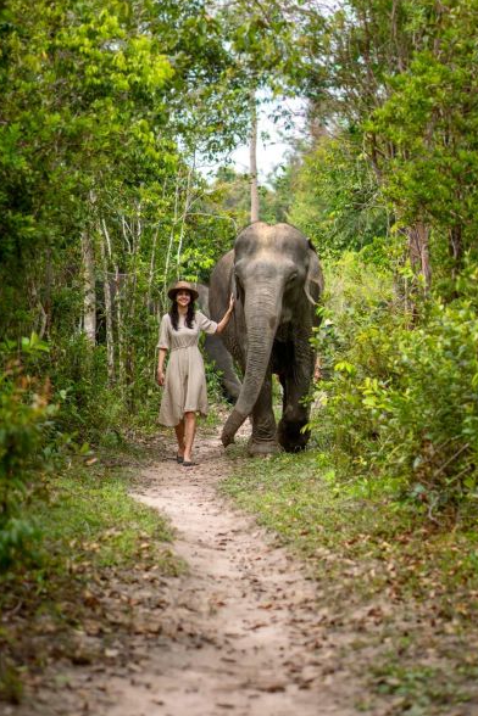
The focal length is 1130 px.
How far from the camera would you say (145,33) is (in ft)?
45.0

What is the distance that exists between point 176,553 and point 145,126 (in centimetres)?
503

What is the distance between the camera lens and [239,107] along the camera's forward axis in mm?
17713

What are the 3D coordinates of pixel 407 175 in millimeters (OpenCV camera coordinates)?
(1623, -1751, 10905)

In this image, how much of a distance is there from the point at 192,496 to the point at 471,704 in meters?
6.98

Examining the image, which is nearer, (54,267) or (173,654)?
(173,654)

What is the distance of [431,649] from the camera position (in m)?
6.01

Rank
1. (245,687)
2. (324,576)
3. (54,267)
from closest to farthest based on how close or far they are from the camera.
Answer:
1. (245,687)
2. (324,576)
3. (54,267)

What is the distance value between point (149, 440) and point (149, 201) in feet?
13.3

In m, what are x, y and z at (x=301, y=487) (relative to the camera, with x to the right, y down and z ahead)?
(0.62, 1.29, 11.24)

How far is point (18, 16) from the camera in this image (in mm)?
10770

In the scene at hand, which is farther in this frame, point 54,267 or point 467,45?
point 54,267

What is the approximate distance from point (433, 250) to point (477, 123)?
2266 millimetres

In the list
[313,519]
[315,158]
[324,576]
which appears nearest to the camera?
[324,576]

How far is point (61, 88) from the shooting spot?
39.1ft

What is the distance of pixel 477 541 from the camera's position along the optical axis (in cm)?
783

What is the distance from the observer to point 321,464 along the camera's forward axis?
38.2 ft

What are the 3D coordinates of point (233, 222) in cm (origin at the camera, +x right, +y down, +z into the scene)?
(-11, -280, 2336)

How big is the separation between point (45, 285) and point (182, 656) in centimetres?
791

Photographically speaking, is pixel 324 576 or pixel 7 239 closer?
pixel 324 576

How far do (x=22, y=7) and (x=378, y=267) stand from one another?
10666mm

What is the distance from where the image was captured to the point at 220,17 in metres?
15.9

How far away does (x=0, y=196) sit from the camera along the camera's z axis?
10.6 meters
